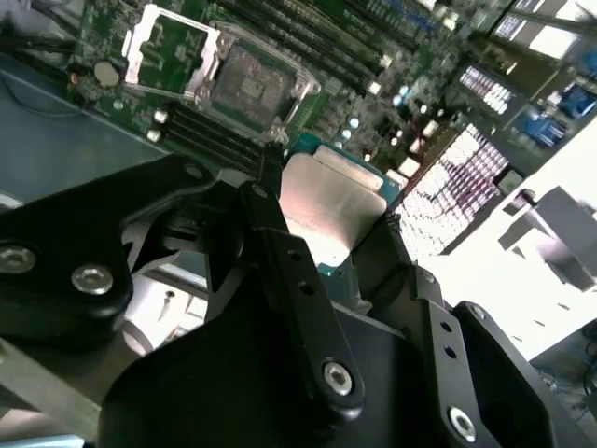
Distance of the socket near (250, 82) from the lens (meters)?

0.316 meters

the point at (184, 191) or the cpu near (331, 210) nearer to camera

the point at (184, 191)

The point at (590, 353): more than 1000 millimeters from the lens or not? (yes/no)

yes

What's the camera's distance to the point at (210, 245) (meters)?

0.108 meters

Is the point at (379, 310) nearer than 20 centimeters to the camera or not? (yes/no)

yes

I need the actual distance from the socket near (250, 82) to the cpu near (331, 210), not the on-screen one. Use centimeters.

21.2 centimeters

